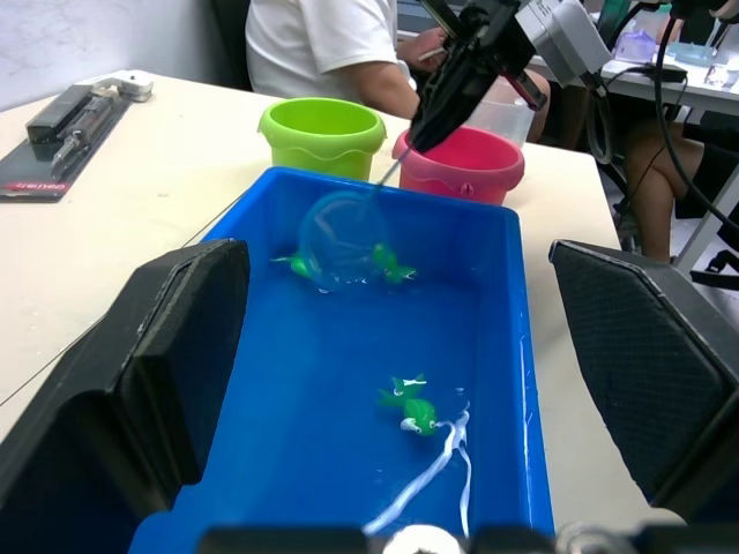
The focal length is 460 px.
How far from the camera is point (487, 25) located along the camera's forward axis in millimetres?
269

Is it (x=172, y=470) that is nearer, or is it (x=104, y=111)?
(x=172, y=470)

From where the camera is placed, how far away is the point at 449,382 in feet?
0.900

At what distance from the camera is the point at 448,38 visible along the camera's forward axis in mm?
302

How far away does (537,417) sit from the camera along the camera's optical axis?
190 mm

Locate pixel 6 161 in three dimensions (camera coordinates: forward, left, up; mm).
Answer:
(480, 390, 121)

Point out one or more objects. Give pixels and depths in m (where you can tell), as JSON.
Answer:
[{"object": "green fish", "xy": [390, 267], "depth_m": 0.355}, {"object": "person", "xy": [323, 45], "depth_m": 0.838}, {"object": "clear cup", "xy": [508, 114]}]

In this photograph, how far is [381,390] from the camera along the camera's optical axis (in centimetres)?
26.6

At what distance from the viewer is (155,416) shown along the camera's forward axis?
0.201 feet

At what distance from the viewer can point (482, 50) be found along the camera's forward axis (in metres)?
0.271

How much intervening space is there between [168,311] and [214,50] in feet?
3.496

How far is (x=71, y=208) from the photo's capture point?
0.431 meters

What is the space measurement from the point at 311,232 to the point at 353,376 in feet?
0.426

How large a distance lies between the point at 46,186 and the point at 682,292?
1.773ft

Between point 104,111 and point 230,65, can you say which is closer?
point 104,111

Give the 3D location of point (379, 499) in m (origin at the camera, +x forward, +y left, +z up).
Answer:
(0.218, -0.004, -0.109)

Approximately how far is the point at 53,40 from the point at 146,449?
0.814 m

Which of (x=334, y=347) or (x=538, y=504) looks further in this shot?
(x=334, y=347)
